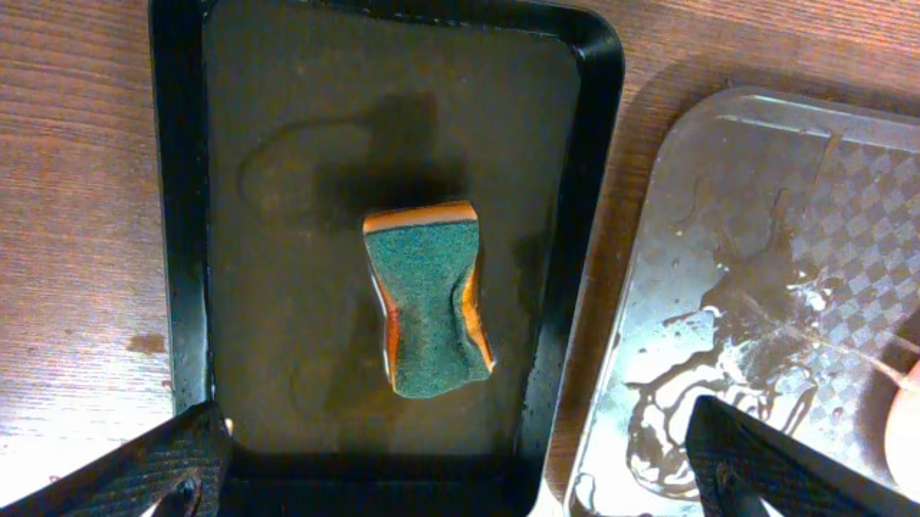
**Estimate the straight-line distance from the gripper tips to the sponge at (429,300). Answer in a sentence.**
The sponge at (429,300) lies roughly 13.4 cm from the fingertips.

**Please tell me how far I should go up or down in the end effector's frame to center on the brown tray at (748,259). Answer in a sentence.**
The up/down offset of the brown tray at (748,259) from the tool axis, in the gripper's own frame, is 5.2 cm down.

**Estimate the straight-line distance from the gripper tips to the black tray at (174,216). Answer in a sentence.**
The black tray at (174,216) lies roughly 17.3 cm from the fingertips.

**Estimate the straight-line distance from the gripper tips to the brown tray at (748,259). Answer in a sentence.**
The brown tray at (748,259) lies roughly 25.9 cm from the fingertips.

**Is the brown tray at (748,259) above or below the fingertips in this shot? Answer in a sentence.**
The brown tray at (748,259) appears above the fingertips in the shot.

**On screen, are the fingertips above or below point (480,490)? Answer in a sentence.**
In the shot, the fingertips are above point (480,490).

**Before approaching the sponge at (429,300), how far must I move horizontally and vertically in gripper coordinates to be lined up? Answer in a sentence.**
In the end effector's frame, pointing the fingers straight at the sponge at (429,300) calls for a shift of 1.5 cm left and 4.6 cm down.

